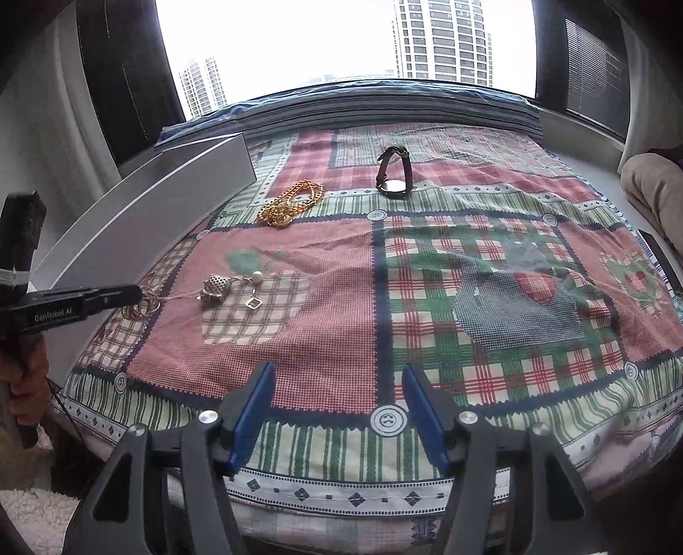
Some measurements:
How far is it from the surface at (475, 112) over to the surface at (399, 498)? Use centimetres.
77.8 centimetres
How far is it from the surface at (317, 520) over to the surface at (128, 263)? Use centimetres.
36.3 centimetres
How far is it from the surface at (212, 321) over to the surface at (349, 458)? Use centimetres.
17.4 centimetres
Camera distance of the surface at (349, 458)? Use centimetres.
13.8 centimetres
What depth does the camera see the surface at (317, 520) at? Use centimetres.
11.4 centimetres
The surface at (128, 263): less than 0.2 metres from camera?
no
